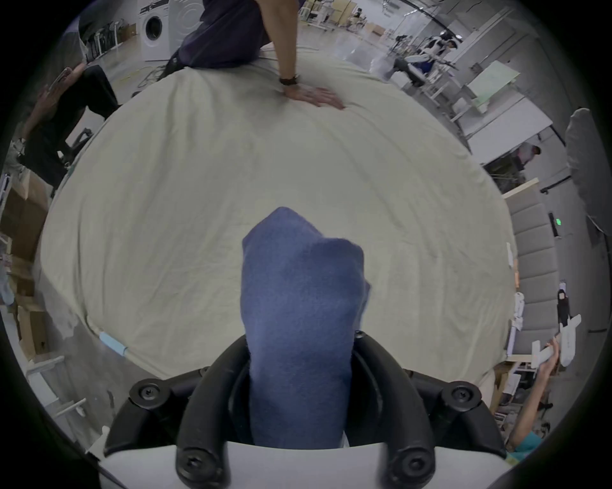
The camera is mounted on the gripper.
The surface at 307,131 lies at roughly 31.2 cm from the camera.
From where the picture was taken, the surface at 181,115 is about 25.6 cm away.
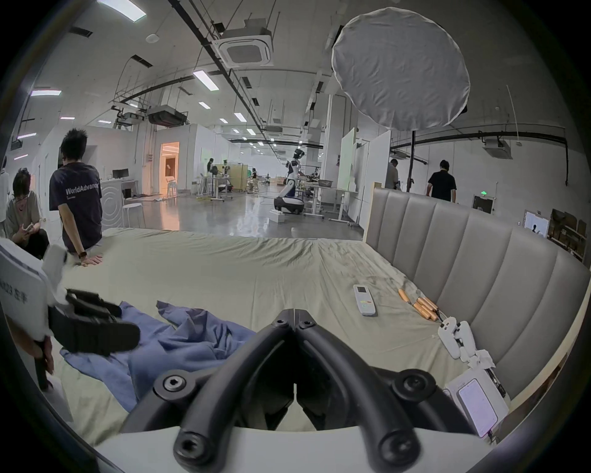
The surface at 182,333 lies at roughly 30.0 cm from the camera.
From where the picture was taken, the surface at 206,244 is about 81.7 cm away.
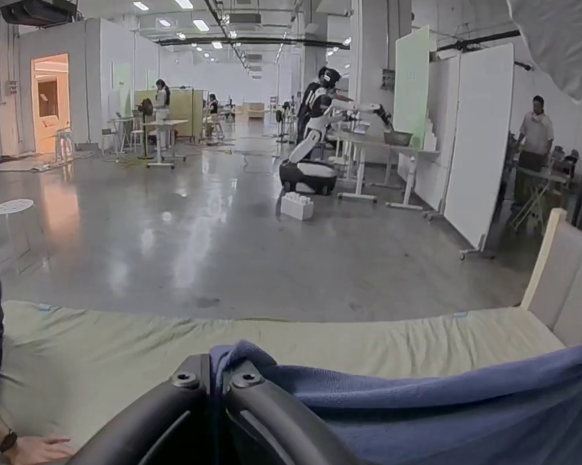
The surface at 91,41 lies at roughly 497.9 cm from the camera.
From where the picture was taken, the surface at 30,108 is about 509.2 cm away.
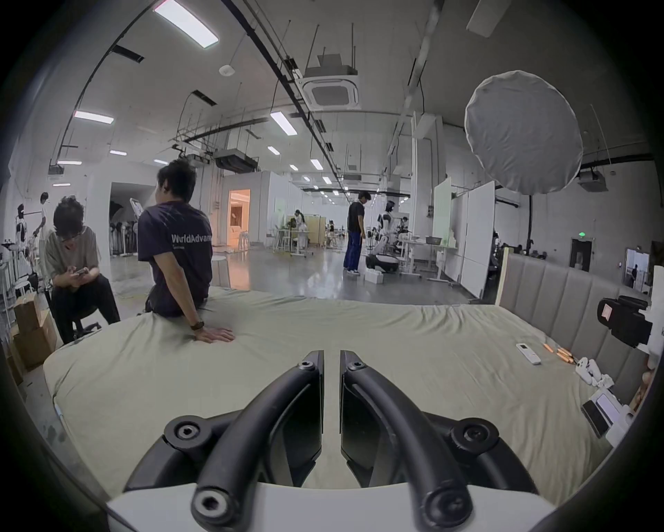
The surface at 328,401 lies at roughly 38.9 cm from the camera.
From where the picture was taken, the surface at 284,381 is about 7.3 cm away.
